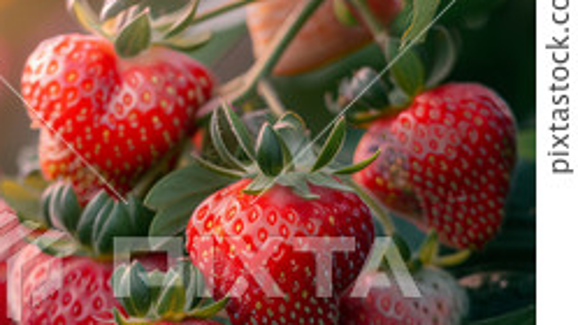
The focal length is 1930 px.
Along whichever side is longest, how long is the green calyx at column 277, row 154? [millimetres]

30 mm.

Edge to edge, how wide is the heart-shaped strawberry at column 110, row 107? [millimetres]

36 mm.

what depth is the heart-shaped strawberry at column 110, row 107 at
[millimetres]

380 mm.

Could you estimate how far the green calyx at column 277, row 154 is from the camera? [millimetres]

354 mm.

